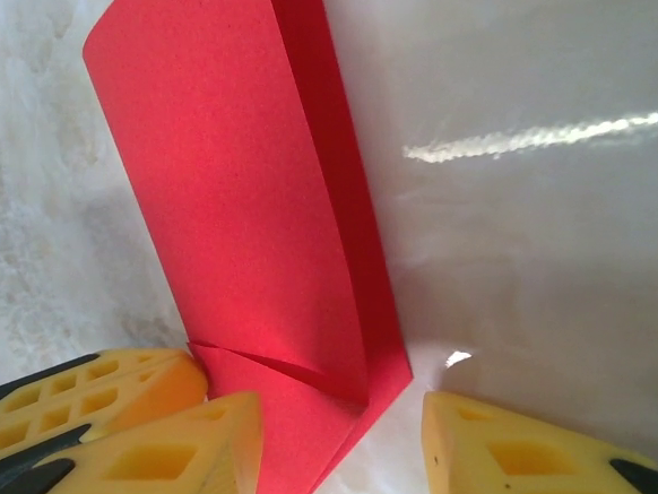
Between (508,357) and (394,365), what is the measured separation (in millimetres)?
25

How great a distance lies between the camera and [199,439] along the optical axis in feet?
0.23

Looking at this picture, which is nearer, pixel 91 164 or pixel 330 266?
pixel 330 266

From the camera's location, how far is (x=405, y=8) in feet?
0.24

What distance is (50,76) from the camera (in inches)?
6.76

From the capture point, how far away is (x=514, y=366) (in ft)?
0.26

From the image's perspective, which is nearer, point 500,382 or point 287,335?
point 500,382

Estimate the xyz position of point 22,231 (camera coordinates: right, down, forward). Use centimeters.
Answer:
(-17.8, -0.9, 26.1)

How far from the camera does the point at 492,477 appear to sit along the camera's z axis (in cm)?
5.9

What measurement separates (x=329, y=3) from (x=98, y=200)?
0.13 metres

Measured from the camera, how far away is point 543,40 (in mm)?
62

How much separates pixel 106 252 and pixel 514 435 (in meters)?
0.17

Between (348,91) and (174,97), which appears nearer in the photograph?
(348,91)

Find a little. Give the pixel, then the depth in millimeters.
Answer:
(239, 183), 105 millimeters

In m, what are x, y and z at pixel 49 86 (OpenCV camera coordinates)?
(-0.110, -0.063, 0.175)

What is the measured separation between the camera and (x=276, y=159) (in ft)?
0.31

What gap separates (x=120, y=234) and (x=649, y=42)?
17.1cm

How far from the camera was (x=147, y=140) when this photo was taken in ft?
0.43
